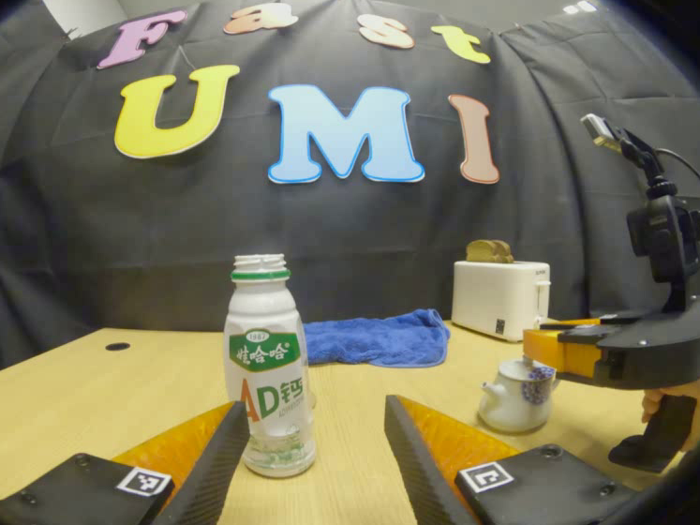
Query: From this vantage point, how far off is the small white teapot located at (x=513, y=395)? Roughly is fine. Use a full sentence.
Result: The camera depth at the small white teapot located at (x=513, y=395) is 24 cm.
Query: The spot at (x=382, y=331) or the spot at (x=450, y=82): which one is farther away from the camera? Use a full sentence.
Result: Of the spot at (x=382, y=331) and the spot at (x=450, y=82), the one with the larger depth is the spot at (x=450, y=82).
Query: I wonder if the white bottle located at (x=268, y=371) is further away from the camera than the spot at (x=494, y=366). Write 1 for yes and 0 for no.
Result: 0
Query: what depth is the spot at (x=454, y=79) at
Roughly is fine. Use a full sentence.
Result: The camera sees the spot at (x=454, y=79) at a depth of 75 cm.
